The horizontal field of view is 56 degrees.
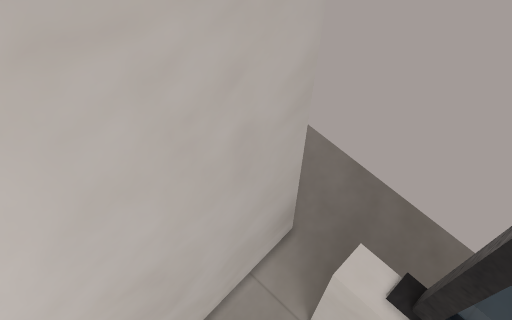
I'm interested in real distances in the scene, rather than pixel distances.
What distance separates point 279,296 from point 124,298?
1063mm

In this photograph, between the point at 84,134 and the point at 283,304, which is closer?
the point at 84,134

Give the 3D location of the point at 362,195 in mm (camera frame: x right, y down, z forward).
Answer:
(535, 178, 2422)

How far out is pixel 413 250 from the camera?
228.7cm

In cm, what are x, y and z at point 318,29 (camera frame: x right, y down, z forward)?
(14.5, -30.2, 111.6)

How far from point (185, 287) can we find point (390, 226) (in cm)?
114.8

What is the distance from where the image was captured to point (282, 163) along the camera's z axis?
1.564 metres

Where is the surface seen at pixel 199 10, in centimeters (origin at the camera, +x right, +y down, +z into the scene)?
(-8.7, -23.0, 74.3)

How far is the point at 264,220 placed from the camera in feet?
6.086

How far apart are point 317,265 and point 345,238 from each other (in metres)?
0.193

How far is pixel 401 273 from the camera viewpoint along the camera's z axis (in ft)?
7.341

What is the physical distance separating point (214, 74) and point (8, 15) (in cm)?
42.9

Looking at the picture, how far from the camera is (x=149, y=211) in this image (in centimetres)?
105.5

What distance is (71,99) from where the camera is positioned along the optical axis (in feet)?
2.154

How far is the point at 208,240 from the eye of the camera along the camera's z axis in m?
1.493

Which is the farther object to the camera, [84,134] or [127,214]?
[127,214]

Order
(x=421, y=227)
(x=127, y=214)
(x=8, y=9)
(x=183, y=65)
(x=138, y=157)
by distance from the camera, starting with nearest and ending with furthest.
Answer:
(x=8, y=9) < (x=183, y=65) < (x=138, y=157) < (x=127, y=214) < (x=421, y=227)

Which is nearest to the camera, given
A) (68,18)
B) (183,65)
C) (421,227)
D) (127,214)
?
(68,18)

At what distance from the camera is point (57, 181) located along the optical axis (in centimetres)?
74.7

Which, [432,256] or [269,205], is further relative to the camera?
[432,256]

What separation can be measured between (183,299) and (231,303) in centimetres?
52.9

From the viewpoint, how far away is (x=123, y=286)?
3.983 ft

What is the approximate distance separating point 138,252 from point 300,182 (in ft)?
4.623
